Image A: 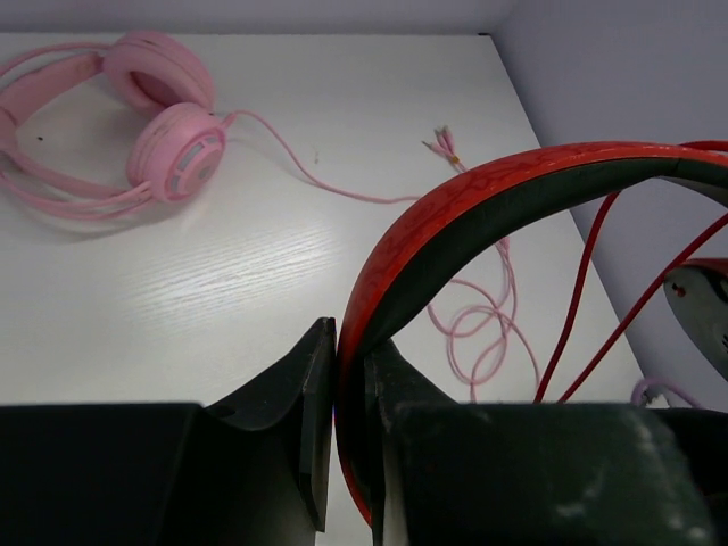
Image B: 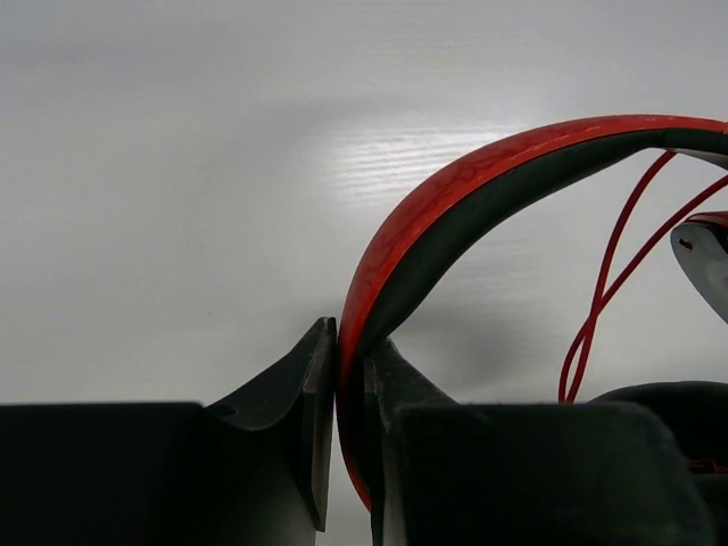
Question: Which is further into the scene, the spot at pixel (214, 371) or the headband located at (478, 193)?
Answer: The spot at pixel (214, 371).

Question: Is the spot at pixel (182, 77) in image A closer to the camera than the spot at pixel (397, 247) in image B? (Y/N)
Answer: N.

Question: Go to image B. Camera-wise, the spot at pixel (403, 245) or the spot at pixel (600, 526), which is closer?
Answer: The spot at pixel (600, 526).

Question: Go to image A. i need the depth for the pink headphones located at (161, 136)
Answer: Approx. 39.4cm.

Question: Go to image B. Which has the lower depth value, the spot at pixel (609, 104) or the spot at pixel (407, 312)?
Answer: The spot at pixel (407, 312).

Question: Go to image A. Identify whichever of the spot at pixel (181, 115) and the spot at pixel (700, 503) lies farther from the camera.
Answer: The spot at pixel (181, 115).

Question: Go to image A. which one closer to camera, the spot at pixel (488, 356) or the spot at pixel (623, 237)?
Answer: The spot at pixel (488, 356).

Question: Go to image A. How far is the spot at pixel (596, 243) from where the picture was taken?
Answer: Approx. 79.0cm.

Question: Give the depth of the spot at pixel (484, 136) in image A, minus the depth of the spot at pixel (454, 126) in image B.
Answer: 45.5cm.

